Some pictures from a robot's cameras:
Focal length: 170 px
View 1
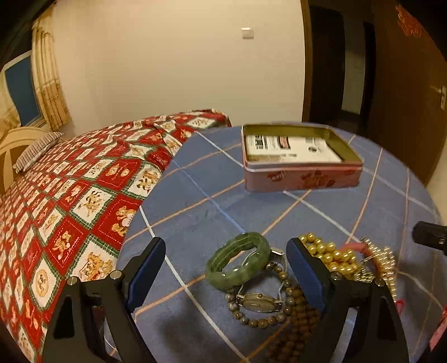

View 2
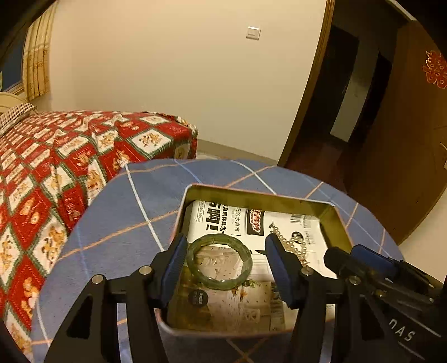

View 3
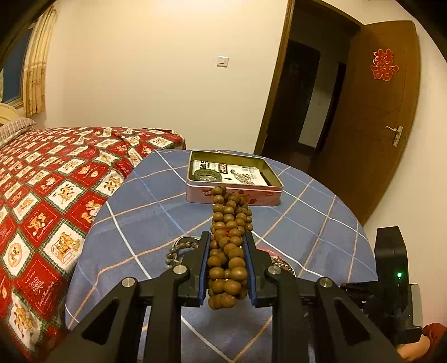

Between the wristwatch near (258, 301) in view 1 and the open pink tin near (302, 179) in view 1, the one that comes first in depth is the wristwatch.
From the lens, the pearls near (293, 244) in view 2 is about 20.3 cm away.
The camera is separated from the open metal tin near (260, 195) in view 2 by 19.9 cm.
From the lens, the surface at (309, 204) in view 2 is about 20.9 cm away.
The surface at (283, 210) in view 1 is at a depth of 21.4 cm.
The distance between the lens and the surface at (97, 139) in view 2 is 28.5 cm.
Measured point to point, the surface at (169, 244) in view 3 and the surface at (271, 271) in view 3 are 19.7 cm apart.
